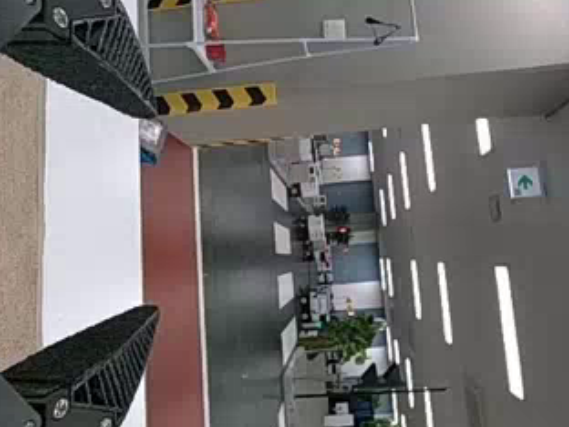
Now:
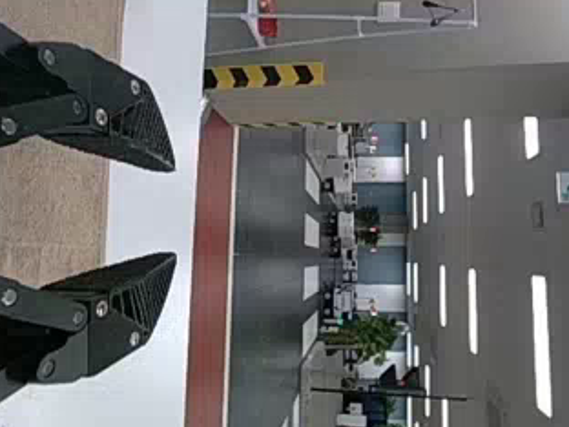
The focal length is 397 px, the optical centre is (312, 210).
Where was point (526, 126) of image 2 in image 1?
[478, 126]
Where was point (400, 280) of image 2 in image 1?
[374, 276]
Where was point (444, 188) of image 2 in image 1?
[408, 185]
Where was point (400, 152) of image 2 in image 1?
[364, 150]
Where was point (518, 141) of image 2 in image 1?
[472, 139]
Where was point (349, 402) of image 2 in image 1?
[335, 402]
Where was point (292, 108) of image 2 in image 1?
[248, 127]
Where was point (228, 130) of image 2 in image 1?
[187, 152]
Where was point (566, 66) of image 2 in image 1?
[504, 73]
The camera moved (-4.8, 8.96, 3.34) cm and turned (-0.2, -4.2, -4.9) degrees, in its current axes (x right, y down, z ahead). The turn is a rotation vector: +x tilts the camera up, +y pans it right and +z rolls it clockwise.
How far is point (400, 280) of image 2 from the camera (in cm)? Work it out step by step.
Same point in image 1: (374, 276)
Lens distortion: small
Corrected for the turn = (374, 276) rotated by (0.2, 4.2, 4.9) degrees = (398, 282)
Disparity in x = 398 - 400 = -2 px, too small to triangulate
Estimated depth ≈ 1399.6 cm
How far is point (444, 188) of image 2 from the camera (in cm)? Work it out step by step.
Same point in image 1: (408, 185)
Lens distortion: small
Corrected for the turn = (408, 185) rotated by (0.2, 4.2, 4.9) degrees = (441, 193)
Disparity in y = 193 - 188 = 5 px, too small to triangulate
Estimated depth ≈ 832.5 cm
